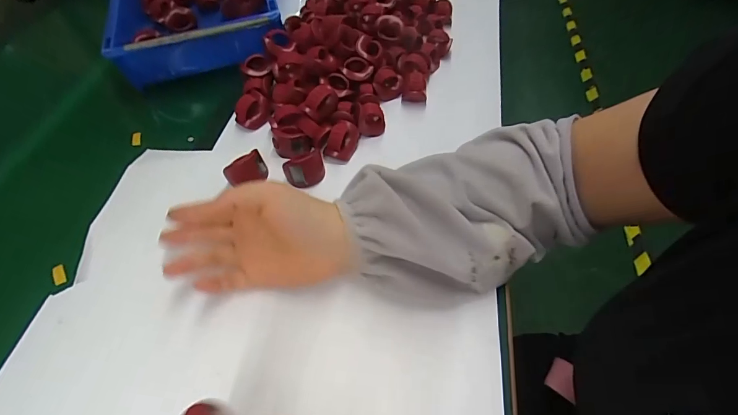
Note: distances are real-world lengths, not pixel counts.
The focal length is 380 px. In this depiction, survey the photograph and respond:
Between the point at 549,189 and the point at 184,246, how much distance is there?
301 mm

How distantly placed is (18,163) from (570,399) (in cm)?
89.9

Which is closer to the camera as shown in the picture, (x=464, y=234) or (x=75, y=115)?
(x=464, y=234)

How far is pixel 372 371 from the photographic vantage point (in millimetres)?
304

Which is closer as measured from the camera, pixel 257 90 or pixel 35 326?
pixel 35 326

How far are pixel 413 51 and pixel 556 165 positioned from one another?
252 millimetres

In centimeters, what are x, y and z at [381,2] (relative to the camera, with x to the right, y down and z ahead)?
(1.7, -28.0, 51.2)

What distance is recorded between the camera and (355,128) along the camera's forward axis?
398 millimetres

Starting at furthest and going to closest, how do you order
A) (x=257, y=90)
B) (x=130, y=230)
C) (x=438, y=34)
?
(x=438, y=34) > (x=257, y=90) > (x=130, y=230)

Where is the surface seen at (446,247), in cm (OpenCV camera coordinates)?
(5.8, 3.0, 28.0)

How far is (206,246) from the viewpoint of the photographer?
319 millimetres

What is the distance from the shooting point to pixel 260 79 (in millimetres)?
428

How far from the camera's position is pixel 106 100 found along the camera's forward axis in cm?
66.2

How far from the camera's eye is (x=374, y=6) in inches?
18.92

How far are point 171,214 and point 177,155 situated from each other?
0.363 ft

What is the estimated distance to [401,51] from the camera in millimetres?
459

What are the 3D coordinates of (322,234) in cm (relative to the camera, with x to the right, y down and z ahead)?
(-3.5, 2.0, 28.3)

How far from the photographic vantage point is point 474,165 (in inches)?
11.93

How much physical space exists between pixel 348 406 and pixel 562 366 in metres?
0.223

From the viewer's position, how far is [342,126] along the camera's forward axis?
1.276 feet

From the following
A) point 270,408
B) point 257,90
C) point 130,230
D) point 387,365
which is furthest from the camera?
point 257,90

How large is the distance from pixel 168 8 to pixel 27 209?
1.221ft
